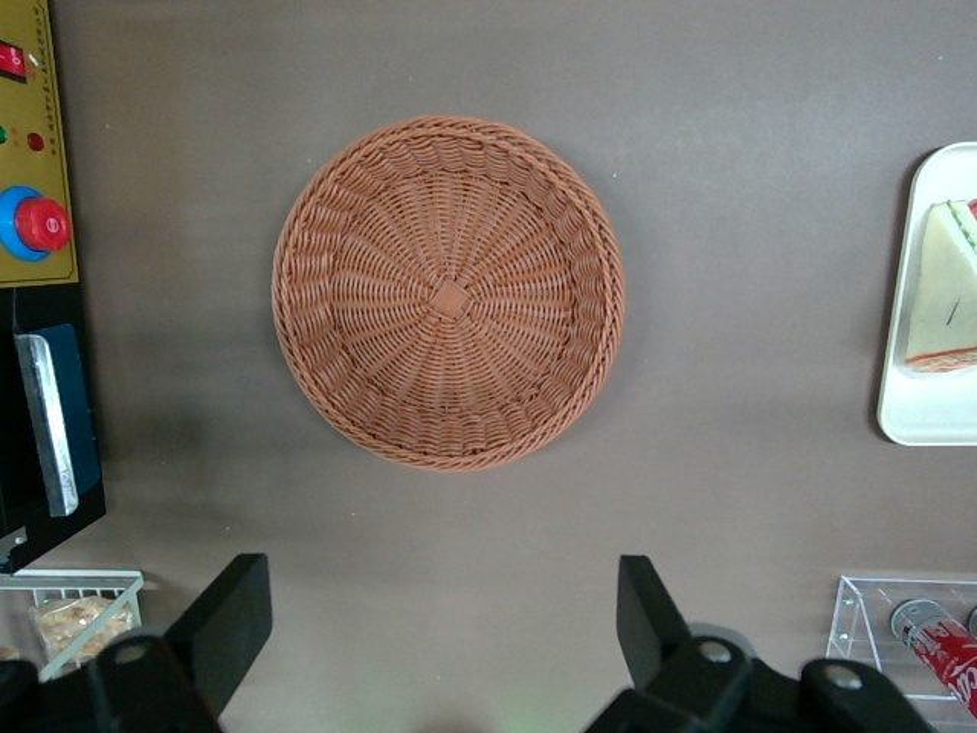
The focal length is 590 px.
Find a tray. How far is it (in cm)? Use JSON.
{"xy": [924, 408], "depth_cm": 54.1}
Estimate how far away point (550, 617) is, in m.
0.62
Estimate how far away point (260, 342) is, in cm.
55.6
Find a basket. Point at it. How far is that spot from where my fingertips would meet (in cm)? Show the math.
Where the fingertips would meet: at (448, 564), depth ≈ 16.3 cm
Basket: at (449, 278), depth ≈ 52.2 cm
Forward = object depth - fingertip depth = 52.2 - 16.3 = 35.9 cm
Right of the fingertips ≈ -2.6 cm
Down from the fingertips ≈ -13.7 cm
Straight-line distance = sqrt(forward^2 + right^2 + down^2) = sqrt(35.9^2 + (-2.6)^2 + (-13.7)^2) = 38.5 cm
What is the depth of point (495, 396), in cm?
54.9
